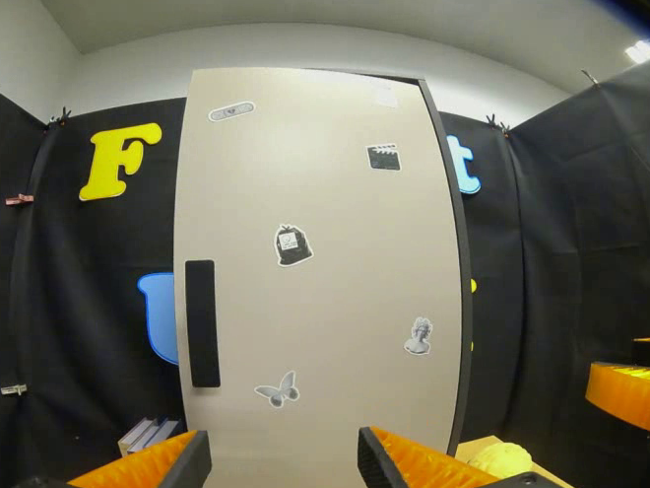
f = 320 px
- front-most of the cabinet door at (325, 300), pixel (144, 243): The cabinet door at (325, 300).
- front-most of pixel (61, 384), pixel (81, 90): Pixel (61, 384).
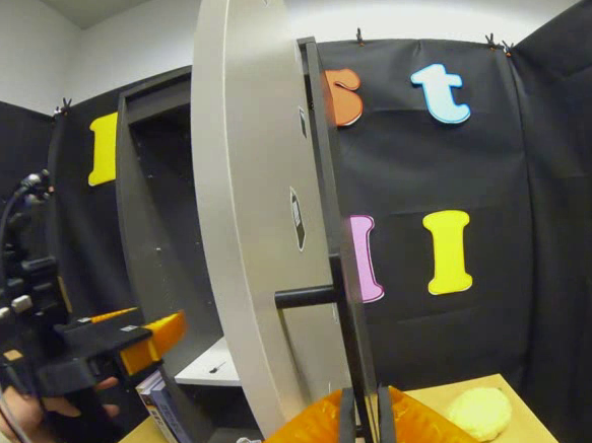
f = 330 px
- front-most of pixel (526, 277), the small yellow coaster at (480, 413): The small yellow coaster at (480, 413).
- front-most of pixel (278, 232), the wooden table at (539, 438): Pixel (278, 232).
